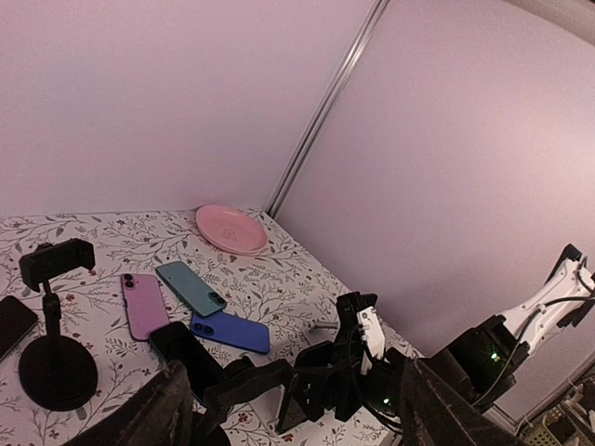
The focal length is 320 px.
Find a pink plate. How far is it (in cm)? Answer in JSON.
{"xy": [228, 228], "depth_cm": 83.1}
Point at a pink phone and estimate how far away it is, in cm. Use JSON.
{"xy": [143, 299], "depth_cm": 48.7}
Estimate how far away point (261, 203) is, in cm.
102.9
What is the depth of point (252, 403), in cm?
42.3
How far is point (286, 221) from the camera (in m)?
1.05
